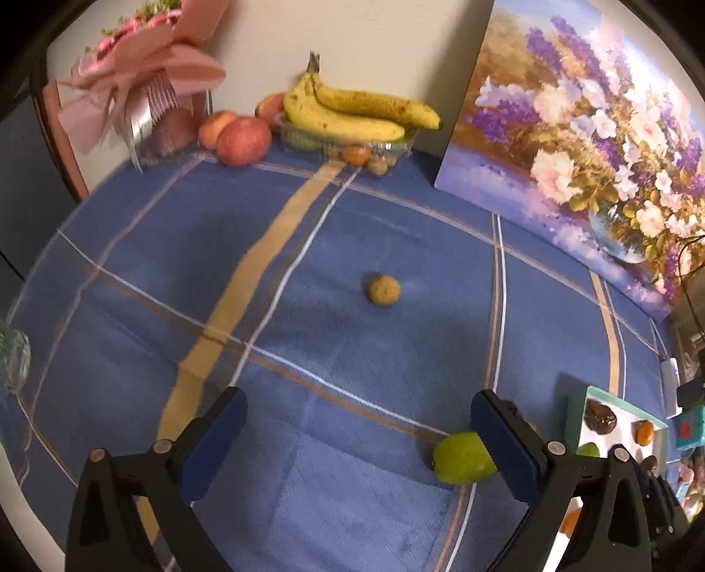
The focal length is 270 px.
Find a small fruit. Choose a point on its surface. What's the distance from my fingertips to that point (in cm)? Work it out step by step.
Where the fingertips would meet: pixel (355, 379), depth ≈ 13.1 cm
Small fruit: pixel (384, 289), depth ≈ 21.6 cm
Ahead = object depth − fingertip depth = 21.6 − 13.1 = 8.5 cm
Right of the fingertips ≈ 2.3 cm
Down from the fingertips ≈ -5.0 cm
Straight-line distance = √(ahead² + right² + down²) = √(8.5² + 2.3² + (-5.0)²) = 10.1 cm
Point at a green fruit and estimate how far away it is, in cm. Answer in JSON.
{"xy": [461, 458], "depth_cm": 14.5}
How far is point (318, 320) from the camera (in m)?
0.213
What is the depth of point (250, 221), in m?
0.255
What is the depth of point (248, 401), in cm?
17.5
